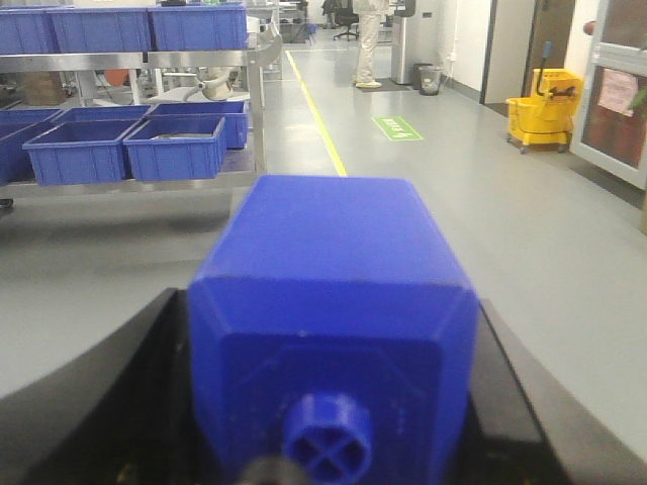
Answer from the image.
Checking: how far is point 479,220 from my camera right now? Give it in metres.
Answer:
~2.37 m
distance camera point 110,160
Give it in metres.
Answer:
~1.86 m
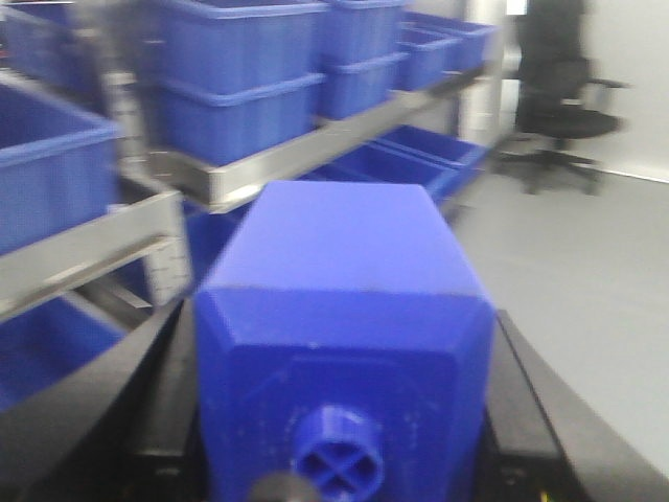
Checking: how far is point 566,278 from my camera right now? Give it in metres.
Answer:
~2.47 m
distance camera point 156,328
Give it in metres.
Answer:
~0.10 m
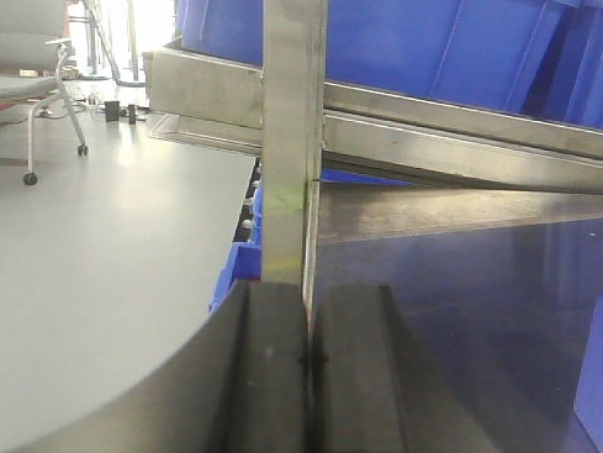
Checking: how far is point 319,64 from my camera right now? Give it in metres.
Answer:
~0.60 m
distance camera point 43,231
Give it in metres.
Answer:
~1.95 m
